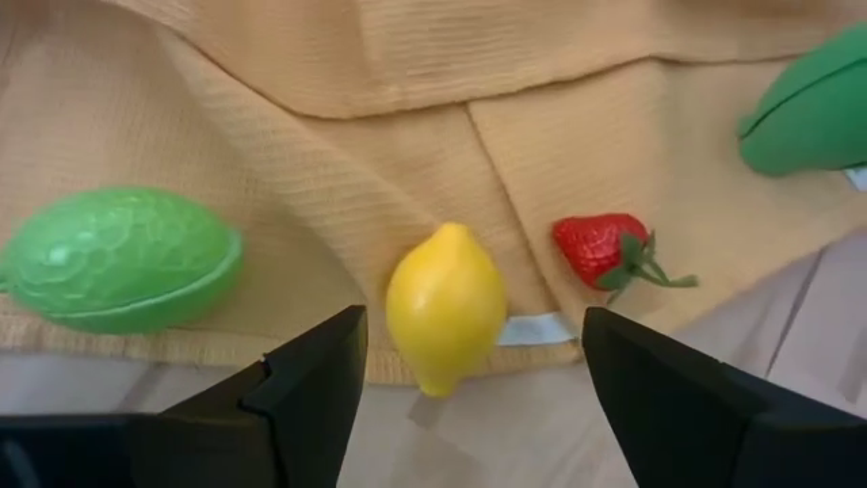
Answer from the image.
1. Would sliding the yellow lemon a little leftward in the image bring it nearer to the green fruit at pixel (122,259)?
yes
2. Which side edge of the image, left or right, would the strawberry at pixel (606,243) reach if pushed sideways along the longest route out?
left
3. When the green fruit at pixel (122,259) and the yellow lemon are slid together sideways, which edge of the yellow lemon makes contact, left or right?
left
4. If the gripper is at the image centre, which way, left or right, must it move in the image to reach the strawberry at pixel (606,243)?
right
